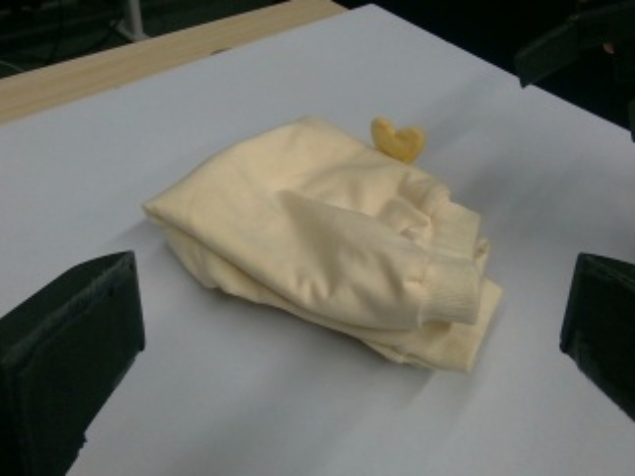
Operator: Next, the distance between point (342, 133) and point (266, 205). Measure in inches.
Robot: About 3.9 inches.
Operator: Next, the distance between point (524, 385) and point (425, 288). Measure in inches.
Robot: About 4.4 inches.
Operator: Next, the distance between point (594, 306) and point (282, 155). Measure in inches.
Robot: About 10.4 inches.
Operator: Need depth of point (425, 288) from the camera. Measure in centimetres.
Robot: The depth is 20.9 centimetres.
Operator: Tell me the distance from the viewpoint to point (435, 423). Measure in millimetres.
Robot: Maybe 238 millimetres.
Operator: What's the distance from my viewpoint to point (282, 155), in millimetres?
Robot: Roughly 320 millimetres from the viewpoint.
